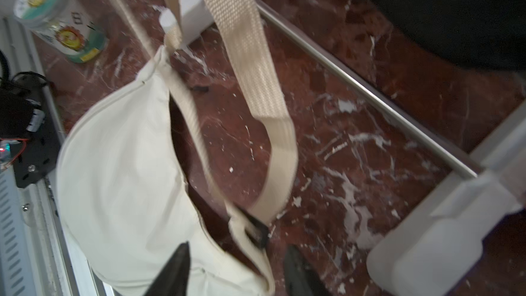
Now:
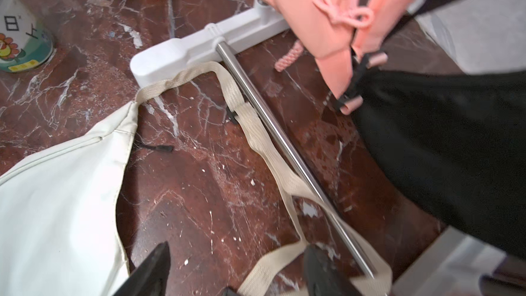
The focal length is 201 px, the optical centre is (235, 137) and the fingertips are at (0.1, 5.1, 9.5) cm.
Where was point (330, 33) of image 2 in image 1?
out of view
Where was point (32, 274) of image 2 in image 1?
[114, 192]
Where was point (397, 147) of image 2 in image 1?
[434, 7]
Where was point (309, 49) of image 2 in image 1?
out of view
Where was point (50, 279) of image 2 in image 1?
[128, 196]
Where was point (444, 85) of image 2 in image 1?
out of view
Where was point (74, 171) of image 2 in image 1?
[129, 111]
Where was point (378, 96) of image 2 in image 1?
out of view
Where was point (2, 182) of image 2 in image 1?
[81, 125]
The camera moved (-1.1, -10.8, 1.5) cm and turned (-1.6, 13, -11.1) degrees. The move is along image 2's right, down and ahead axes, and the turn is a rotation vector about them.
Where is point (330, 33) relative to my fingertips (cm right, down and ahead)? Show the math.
In image 1: out of view, so can't triangulate
Depth by eye ≈ 19.9 cm
Right of the camera ≈ 9.5 cm
Down from the camera ≈ -9.6 cm
From the fingertips = (right, down, depth) − fingertips = (9.5, -9.6, 19.9) − (0.1, 5.1, 9.5) = (9.4, -14.7, 10.4) cm
Between the fingers? no
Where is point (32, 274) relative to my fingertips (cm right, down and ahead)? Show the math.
In image 1: (114, 192)
Lens distortion: small
Without the rotation = (114, 192) rotated by (1.6, -13, 11.1) degrees = (32, 162)
Shift in y = 162 − 274 = -112 px
Pixels from centre = 162 − 137 = 25 px
Depth = (focal length × move down − pixels from centre × move ahead) / shift = (201 × (-10.8) − 25 × 1.5) / (-112) = (-2170.8 − 37.5) / (-112) = -2208.3 / (-112) = 19.7 cm
Right of the camera ≈ -20.0 cm
Down from the camera ≈ 12.6 cm
From the fingertips = (right, down, depth) − fingertips = (-20.0, 12.6, 19.7) − (0.1, 5.1, 9.5) = (-20.1, 7.5, 10.2) cm
Between the fingers? no
